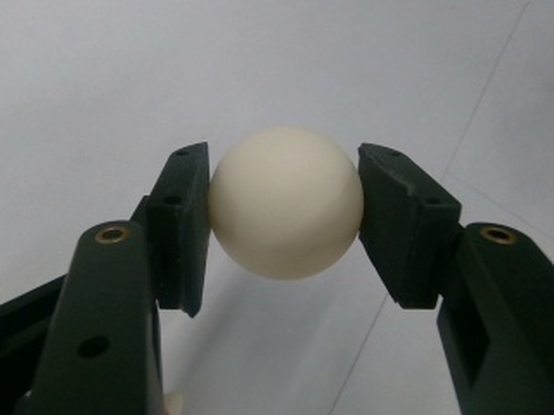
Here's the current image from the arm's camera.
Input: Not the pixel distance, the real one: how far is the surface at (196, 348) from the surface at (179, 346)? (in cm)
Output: Approximately 0.6 cm
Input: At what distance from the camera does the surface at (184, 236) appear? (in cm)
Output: Approximately 8.0 cm
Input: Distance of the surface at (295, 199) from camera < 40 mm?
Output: No
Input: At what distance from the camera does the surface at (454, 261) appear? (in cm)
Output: Approximately 8.2 cm
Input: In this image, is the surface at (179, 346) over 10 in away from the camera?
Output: No
